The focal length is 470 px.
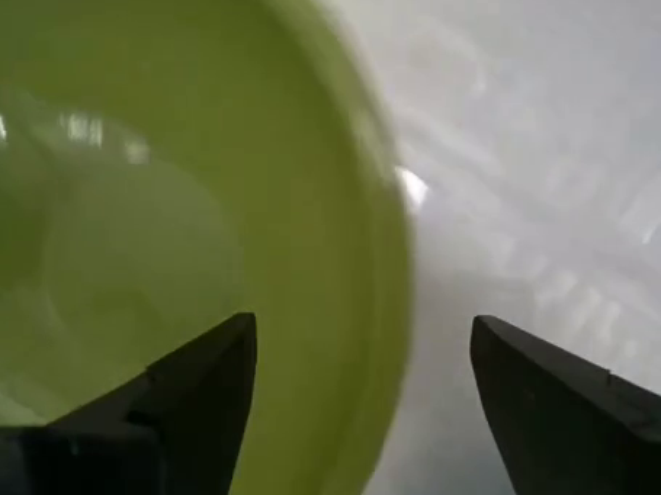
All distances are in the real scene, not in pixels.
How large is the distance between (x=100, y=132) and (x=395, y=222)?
0.132 m

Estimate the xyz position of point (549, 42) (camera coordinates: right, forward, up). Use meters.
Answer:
(0.088, 0.192, 0.082)

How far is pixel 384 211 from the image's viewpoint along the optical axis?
0.638 feet

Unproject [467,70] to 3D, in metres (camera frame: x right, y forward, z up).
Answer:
(0.056, 0.195, 0.073)

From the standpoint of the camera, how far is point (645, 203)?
0.183 m

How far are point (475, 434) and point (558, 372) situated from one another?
124 mm

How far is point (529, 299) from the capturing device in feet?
0.610

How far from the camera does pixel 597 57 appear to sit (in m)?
0.189

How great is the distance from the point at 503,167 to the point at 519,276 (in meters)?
0.044

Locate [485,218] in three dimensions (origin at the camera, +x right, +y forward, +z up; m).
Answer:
(0.062, 0.190, 0.012)

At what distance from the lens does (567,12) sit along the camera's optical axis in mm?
192

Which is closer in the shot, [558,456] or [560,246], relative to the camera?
[558,456]

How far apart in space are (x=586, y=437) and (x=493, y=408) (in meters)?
0.029

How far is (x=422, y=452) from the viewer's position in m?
0.187

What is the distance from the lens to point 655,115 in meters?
0.185

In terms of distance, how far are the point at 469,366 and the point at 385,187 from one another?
79mm

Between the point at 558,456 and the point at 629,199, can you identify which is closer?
the point at 558,456

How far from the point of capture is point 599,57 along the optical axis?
0.189 metres

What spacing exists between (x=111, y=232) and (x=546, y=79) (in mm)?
191

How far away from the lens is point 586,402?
0.067 meters

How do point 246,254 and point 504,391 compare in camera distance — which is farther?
point 246,254
